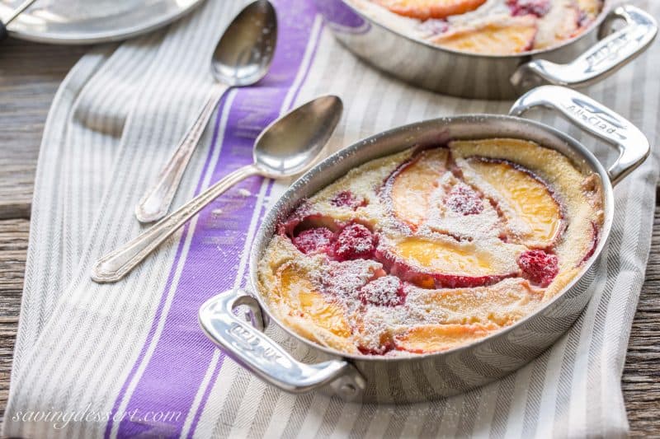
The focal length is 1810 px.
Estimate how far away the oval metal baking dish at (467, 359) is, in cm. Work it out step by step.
Edge pixels: (199, 309), (643, 161)
True size across the view ~ 18.4 cm
Size in the image = sqrt((643 - 199)**2 + (309 - 161)**2) = 468 px
Depth = focal length * true size / size in the image = 1810 * 18.4 / 468 = 71.2 cm
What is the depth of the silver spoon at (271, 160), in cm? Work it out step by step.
Edge pixels: (100, 283), (342, 101)
True size across the view ~ 13.8 cm
Size in the image = sqrt((342 - 100)**2 + (283 - 101)**2) = 303 px
Depth = focal length * true size / size in the image = 1810 * 13.8 / 303 = 82.4 cm
